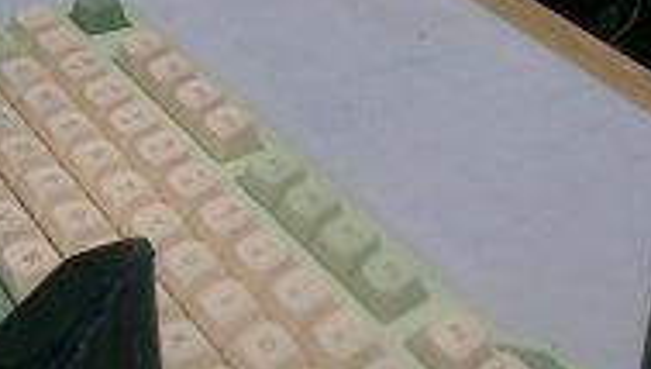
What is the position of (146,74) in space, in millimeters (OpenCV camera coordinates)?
(-67, -41, 290)

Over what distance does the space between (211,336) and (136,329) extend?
0.394ft

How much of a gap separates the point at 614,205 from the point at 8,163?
0.851 ft

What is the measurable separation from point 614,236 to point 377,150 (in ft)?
0.370

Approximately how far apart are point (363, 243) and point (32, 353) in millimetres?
168

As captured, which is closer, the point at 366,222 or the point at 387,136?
the point at 366,222

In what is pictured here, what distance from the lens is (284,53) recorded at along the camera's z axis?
1.305 ft

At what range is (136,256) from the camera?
0.093 meters

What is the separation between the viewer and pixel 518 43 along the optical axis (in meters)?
0.467

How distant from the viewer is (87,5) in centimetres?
31.7

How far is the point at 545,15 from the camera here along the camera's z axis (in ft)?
1.820

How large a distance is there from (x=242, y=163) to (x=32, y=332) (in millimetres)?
195

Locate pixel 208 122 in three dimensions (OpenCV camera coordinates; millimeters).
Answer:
(-41, -21, 270)

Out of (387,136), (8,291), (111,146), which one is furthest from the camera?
(387,136)

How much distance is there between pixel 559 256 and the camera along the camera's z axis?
0.311 metres

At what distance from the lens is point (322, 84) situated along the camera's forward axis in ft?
1.251

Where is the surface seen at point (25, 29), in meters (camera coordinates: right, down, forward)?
(-0.116, -0.060, 0.301)

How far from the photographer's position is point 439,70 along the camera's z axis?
41.7 cm

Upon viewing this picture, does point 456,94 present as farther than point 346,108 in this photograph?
Yes

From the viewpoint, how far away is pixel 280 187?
249 mm

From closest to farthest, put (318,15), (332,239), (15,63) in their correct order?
(332,239) < (15,63) < (318,15)

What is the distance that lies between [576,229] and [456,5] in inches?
8.47
